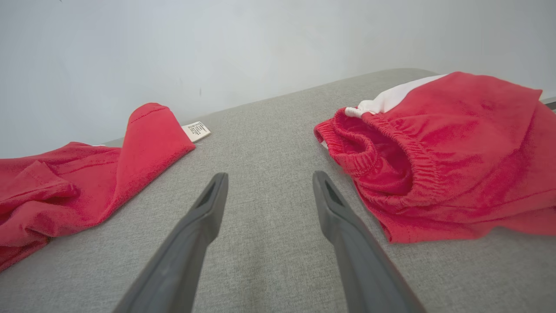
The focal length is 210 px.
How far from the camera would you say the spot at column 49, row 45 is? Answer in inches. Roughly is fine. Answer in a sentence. It's about 16 in away.
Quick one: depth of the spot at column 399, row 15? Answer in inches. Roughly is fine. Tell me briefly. Around 16 in.
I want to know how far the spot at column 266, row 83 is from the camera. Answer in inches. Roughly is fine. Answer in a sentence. It's roughly 19 in from the lens.
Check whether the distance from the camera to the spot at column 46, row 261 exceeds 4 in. Yes
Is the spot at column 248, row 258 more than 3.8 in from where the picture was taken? Yes
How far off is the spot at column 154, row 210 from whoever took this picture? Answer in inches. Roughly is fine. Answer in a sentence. The depth is 8 in.
